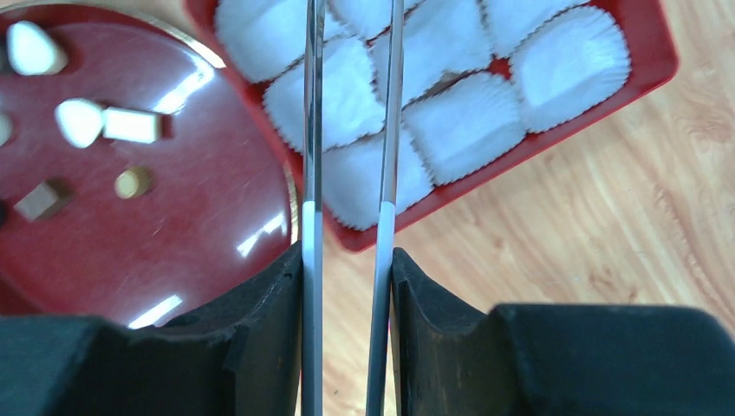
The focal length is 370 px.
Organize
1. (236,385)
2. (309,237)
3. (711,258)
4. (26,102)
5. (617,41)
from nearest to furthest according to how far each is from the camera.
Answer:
1. (236,385)
2. (309,237)
3. (617,41)
4. (26,102)
5. (711,258)

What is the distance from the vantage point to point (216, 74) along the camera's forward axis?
0.935 ft

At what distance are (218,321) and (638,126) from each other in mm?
349

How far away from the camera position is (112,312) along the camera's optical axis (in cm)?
34.5

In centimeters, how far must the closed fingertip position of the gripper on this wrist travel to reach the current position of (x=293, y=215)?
16.5

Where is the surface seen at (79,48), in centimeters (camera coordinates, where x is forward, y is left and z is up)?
(27.9, 21.5, 11.9)

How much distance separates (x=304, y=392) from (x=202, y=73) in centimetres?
25.6

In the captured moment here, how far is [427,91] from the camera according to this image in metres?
0.270

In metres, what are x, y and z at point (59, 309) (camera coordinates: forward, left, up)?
(0.344, 0.285, -0.097)

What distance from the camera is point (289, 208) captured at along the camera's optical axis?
309 mm

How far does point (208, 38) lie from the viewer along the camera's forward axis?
0.844 feet

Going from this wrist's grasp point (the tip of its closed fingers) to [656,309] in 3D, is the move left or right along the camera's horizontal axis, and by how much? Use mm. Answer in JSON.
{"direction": "right", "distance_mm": 33}

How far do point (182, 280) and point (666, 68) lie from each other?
401mm

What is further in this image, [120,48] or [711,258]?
[711,258]

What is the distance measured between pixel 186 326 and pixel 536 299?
0.342 meters

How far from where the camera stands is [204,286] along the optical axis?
33.8 centimetres

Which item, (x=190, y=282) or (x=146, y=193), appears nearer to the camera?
(x=146, y=193)

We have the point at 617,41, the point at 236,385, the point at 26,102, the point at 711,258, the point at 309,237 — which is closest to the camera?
the point at 236,385

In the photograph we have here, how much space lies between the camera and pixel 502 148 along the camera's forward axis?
28.4 centimetres

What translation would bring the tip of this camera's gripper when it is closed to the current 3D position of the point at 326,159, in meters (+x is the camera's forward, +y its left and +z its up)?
(0.142, 0.023, 0.054)

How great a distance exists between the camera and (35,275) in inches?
13.13

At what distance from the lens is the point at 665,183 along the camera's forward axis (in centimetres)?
31.2

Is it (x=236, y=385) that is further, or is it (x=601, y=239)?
(x=601, y=239)

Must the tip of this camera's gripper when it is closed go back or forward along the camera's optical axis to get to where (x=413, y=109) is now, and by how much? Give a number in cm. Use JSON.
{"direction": "forward", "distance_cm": 13.2}

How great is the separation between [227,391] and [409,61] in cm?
25.8

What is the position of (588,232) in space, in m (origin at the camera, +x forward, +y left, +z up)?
(0.326, -0.198, -0.024)

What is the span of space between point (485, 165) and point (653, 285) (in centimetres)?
21.4
